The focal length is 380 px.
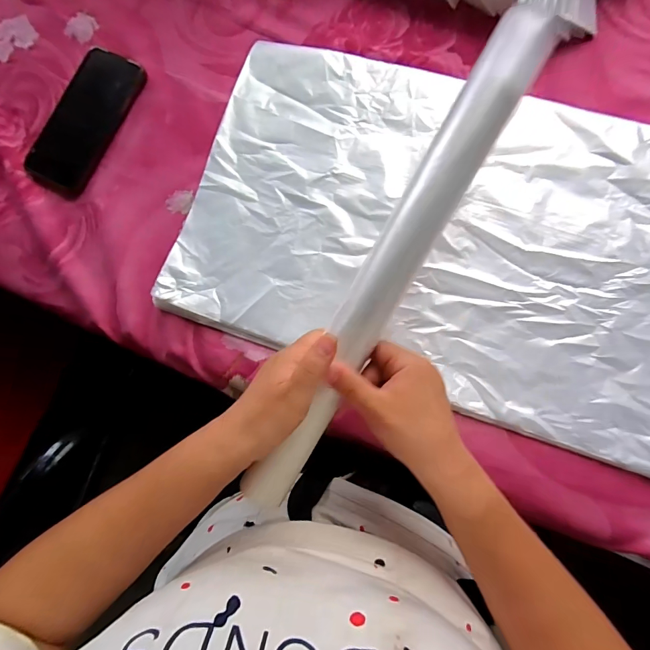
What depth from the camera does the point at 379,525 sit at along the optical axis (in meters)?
0.35

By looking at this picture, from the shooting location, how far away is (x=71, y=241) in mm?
413

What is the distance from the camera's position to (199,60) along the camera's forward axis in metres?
0.42

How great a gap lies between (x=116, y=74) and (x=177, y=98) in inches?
2.72

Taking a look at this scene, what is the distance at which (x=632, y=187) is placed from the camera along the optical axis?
344 millimetres

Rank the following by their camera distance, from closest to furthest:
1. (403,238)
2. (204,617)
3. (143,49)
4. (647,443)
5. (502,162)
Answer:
(204,617) < (403,238) < (647,443) < (502,162) < (143,49)

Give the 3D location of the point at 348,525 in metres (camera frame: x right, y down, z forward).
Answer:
(0.021, 0.180, 0.340)

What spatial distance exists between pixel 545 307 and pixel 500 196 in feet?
0.37

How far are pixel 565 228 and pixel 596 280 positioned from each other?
5.5 centimetres

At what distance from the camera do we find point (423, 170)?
28.0 centimetres

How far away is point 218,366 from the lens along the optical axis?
0.38 metres

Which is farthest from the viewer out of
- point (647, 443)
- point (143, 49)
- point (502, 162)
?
point (143, 49)

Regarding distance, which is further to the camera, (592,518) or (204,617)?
(592,518)

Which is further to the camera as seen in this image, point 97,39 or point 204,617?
point 97,39

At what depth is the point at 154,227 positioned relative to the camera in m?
0.41

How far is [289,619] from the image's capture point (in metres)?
0.20

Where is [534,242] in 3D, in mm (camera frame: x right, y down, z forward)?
(194, -76, 352)

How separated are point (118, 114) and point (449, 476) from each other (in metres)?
0.48

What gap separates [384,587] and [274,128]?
0.41 metres

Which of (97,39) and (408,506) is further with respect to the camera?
(97,39)

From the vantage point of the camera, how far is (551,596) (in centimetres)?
25.3

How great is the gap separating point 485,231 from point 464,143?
0.11 meters

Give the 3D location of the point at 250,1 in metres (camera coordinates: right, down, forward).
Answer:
(-0.082, -0.360, 0.422)
